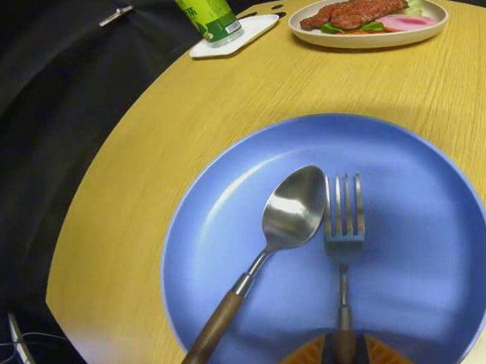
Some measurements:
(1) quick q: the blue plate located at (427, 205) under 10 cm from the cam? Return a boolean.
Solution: False
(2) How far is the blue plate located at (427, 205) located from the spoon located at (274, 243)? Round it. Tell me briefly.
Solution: Best guess: 9 cm.
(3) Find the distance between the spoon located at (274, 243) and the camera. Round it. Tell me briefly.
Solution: It's 16 cm away.
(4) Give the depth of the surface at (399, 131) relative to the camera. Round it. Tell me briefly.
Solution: Looks like 15 cm.
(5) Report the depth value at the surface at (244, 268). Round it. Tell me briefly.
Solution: 17 cm from the camera.
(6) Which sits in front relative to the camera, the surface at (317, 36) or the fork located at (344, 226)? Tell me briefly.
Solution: The fork located at (344, 226), by the look of it.
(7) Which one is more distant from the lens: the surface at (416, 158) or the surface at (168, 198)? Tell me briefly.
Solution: The surface at (168, 198) is further.
